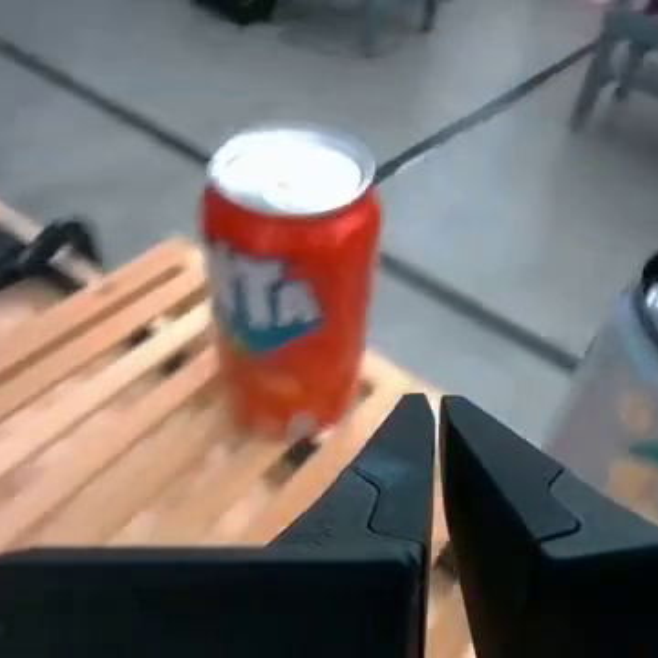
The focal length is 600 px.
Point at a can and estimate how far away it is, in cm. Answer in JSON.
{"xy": [291, 200], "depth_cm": 19.2}
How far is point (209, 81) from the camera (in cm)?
271.0
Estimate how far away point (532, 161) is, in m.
2.501
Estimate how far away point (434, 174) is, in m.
2.352
